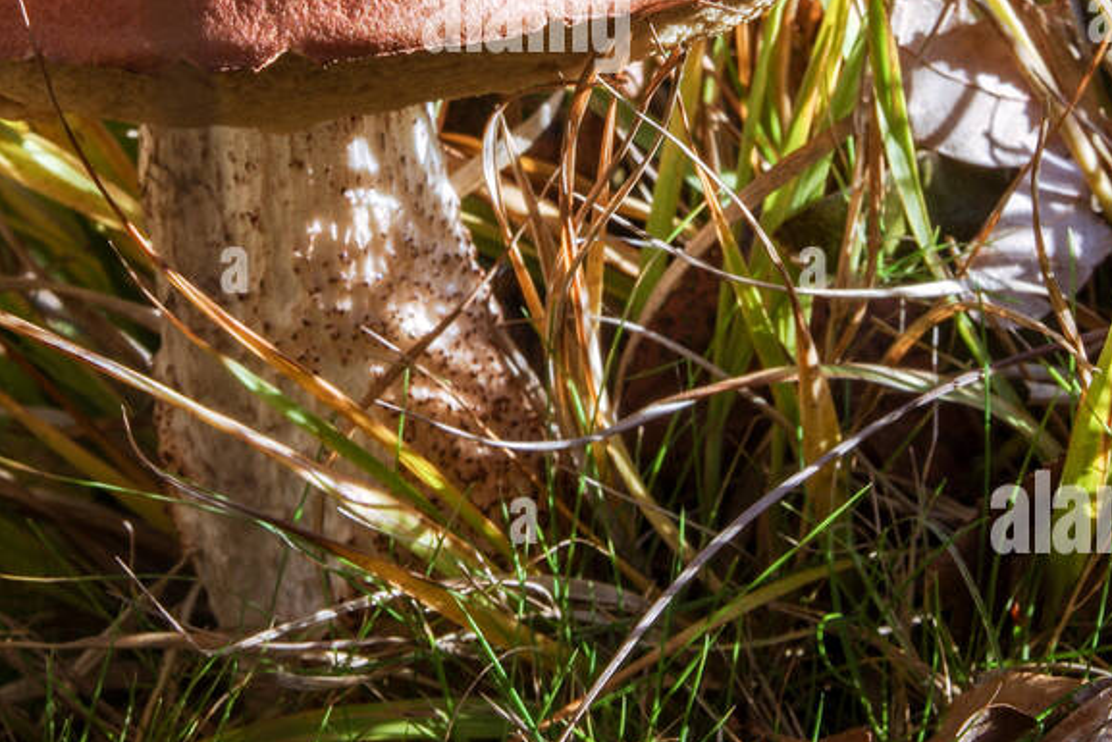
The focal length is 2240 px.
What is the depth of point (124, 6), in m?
0.227
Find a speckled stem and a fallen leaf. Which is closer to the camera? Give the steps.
Speckled stem: pixel (340, 315), depth ≈ 30.0 cm
Fallen leaf: pixel (1076, 741), depth ≈ 26.1 cm
Depths: 26.1 < 30.0
Closer: fallen leaf
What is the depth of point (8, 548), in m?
0.328
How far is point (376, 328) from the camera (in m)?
0.302
